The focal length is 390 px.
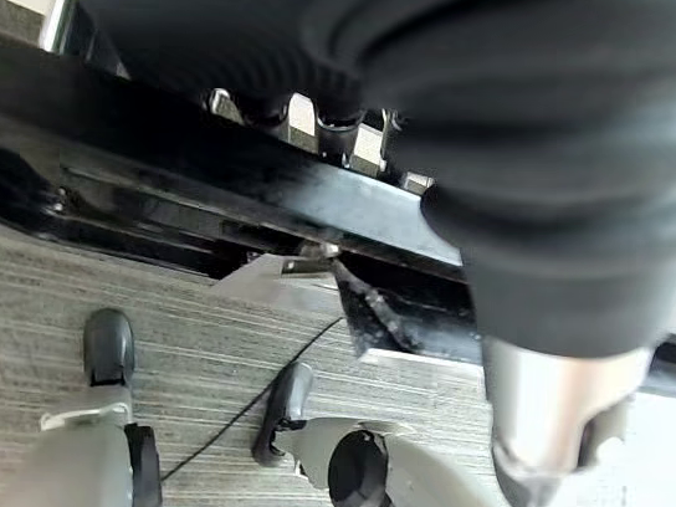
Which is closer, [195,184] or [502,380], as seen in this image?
[502,380]

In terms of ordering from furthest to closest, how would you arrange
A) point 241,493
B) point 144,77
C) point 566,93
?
point 241,493 > point 144,77 > point 566,93

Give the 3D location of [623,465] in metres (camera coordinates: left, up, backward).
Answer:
(-0.821, -0.611, -1.091)

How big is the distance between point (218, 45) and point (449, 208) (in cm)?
4.6

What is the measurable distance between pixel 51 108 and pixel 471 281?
3.83 inches

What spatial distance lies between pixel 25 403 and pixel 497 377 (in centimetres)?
69.6

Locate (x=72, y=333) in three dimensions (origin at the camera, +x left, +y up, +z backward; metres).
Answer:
(0.395, -0.120, -0.560)

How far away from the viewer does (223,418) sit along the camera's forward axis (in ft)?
2.096

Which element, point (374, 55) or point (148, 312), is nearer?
point (374, 55)

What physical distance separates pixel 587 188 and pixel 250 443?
724 mm

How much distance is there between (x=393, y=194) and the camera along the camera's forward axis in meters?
0.118

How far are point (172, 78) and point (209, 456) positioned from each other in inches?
27.20

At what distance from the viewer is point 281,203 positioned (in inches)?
4.21

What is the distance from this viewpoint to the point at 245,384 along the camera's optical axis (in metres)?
0.655

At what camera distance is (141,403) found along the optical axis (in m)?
0.591

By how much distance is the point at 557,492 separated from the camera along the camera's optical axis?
0.232 feet

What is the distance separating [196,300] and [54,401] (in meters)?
0.249

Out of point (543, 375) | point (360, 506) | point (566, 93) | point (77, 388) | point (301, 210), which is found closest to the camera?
point (566, 93)

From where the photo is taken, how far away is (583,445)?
66 millimetres

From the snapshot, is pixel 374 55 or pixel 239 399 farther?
pixel 239 399

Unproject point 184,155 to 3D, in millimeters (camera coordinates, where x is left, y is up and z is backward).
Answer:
(38, 24, -98)

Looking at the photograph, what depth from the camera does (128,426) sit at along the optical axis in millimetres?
346

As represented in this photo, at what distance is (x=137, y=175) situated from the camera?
97 millimetres
